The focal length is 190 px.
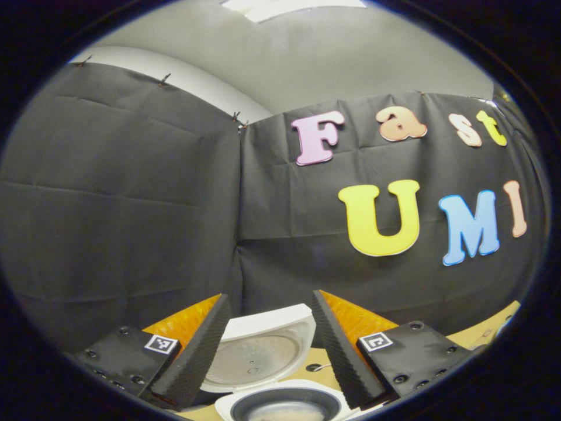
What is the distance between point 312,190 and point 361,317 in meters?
0.793

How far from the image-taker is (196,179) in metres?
0.761

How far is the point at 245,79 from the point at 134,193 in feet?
7.504

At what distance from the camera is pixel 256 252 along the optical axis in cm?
88.1

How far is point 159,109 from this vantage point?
0.618m

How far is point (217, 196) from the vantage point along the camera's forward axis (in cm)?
84.8

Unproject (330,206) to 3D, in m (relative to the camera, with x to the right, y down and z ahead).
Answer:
(0.221, -0.022, 0.801)

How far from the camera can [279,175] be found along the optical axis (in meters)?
0.956

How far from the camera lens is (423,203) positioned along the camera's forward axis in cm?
62.8

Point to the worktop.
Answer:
(480, 333)

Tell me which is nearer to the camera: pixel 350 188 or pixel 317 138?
pixel 350 188

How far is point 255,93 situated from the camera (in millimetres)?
2140

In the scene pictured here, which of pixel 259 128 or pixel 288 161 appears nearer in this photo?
pixel 288 161

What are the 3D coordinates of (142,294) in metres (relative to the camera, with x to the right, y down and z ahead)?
(-0.457, 0.319, 0.434)

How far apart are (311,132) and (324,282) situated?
34.39 inches

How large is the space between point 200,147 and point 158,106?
34.6cm

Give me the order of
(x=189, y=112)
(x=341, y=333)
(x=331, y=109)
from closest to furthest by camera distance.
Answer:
1. (x=341, y=333)
2. (x=189, y=112)
3. (x=331, y=109)

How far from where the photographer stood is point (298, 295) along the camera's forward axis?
2.420ft
